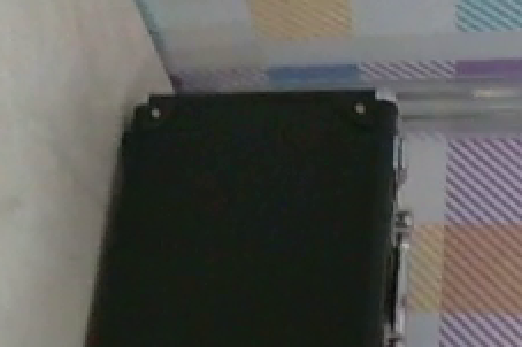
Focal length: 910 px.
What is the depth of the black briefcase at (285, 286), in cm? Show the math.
Physical span ≈ 22.4 cm
Endpoints: (99, 269), (402, 298)
Span in pixels = √((402 − 99)² + (298 − 269)²) = 304 px
Depth = focal length × physical span / span in pixels = 910 × 22.4 / 304 = 67.1 cm
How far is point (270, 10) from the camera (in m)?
0.795
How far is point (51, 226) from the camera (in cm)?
61.1
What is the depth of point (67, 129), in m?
0.631
